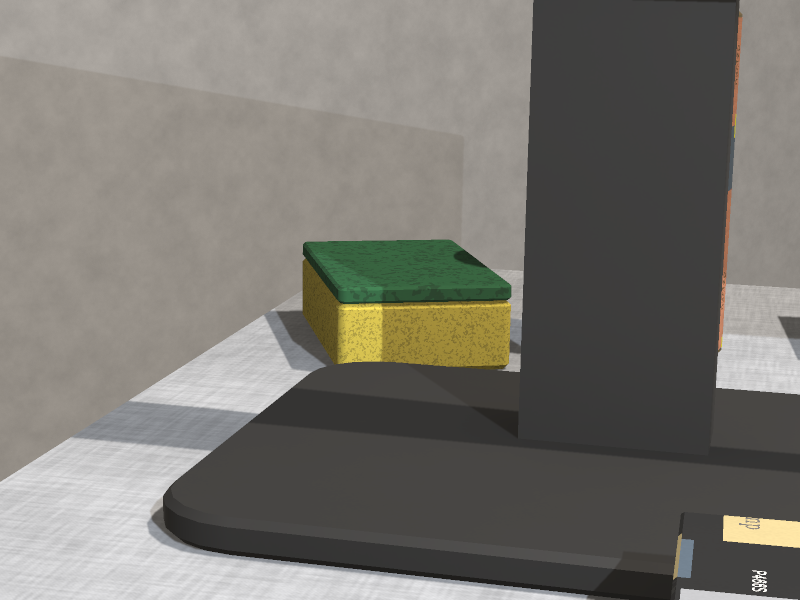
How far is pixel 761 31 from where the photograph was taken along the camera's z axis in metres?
3.708

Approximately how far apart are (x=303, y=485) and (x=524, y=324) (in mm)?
84

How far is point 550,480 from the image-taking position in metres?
0.427

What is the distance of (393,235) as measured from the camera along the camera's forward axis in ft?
10.777

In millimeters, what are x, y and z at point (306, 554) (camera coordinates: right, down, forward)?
(-23, 62, 388)

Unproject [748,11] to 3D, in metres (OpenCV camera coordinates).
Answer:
(0.809, -0.670, 3.676)

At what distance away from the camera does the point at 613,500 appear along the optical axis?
1.350 ft

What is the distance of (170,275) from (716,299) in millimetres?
2651

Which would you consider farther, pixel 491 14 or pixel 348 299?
pixel 491 14

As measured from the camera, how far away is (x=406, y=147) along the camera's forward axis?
10.700ft

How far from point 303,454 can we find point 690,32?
15.8cm

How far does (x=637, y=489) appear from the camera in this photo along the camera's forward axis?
0.421 meters

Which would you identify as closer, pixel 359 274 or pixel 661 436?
pixel 661 436

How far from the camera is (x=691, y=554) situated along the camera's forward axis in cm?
32.3

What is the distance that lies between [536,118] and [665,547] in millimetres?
131

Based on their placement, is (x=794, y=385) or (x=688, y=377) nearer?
(x=688, y=377)

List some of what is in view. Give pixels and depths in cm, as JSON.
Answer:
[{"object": "sponge", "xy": [406, 303], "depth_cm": 57.2}]

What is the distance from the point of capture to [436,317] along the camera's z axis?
0.574 metres
